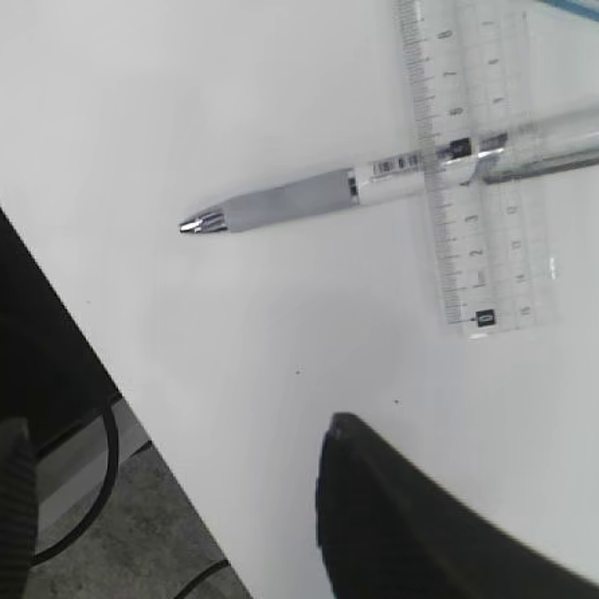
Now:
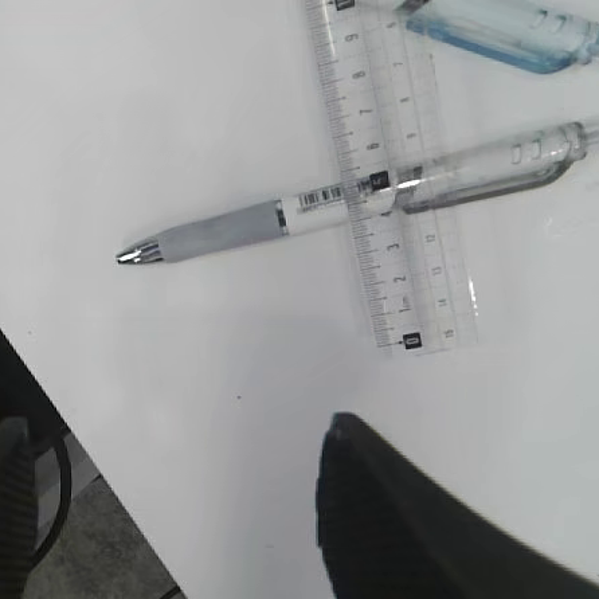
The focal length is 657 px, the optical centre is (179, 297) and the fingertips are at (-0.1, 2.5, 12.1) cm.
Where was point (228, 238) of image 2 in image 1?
[296, 207]
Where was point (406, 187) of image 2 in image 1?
[488, 155]
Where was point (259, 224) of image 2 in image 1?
[329, 194]
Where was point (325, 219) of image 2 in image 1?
[400, 189]
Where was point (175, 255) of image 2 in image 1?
[239, 225]
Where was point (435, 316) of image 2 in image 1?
[512, 292]
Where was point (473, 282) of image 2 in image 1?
[554, 258]
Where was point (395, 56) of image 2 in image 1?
[486, 15]
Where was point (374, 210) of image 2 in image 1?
[452, 179]
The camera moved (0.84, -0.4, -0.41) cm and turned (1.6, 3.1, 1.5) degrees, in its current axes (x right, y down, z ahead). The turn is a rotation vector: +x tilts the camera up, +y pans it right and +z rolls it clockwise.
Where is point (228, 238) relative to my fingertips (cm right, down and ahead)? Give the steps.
Match in image 1: (296, 207)
Lens distortion: small
With the camera's turn undone = (296, 207) rotated by (-1.6, -3.1, -1.5) degrees = (257, 224)
Disparity in x = 257 - 228 = 29 px
Pixels from centre = 257 - 179 = 78 px
Depth = (focal length * move right - pixels from centre * move ahead) / disparity = (657 * 0.84 - 78 * (-0.41)) / 29 = (551.88 - (-31.98)) / 29 = 583.86 / 29 = 20.1 cm
Right of the camera = (x - centre x) * depth / focal length = (228 - 179) * 20.1 / 657 = 1.5 cm
Down from the camera = (y - centre y) * depth / focal length = (238 - 297) * 20.1 / 657 = -1.8 cm
From the fingertips = (right, down, depth) - fingertips = (1.5, -1.8, 20.1) - (-0.1, 2.5, 12.1) = (1.6, -4.3, 8.0) cm
Would closing now pinch that exact spot? no
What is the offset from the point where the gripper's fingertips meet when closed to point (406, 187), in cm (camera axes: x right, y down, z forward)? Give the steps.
Match in image 1: (488, 155)
Lens distortion: small
With the camera's turn undone = (488, 155) rotated by (-1.6, -3.1, -1.5) degrees = (441, 170)
Disparity in x = 441 - 406 = 35 px
Pixels from centre = 441 - 179 = 262 px
Depth = (focal length * move right - pixels from centre * move ahead) / disparity = (657 * 0.84 - 262 * (-0.41)) / 35 = (551.88 - (-107.42)) / 35 = 659.3 / 35 = 18.8 cm
Right of the camera = (x - centre x) * depth / focal length = (406 - 179) * 18.8 / 657 = 6.5 cm
Down from the camera = (y - centre y) * depth / focal length = (187 - 297) * 18.8 / 657 = -3.1 cm
From the fingertips = (right, down, depth) - fingertips = (6.5, -3.1, 18.8) - (-0.1, 2.5, 12.1) = (6.6, -5.6, 6.7) cm
Would closing now pinch that exact spot? no
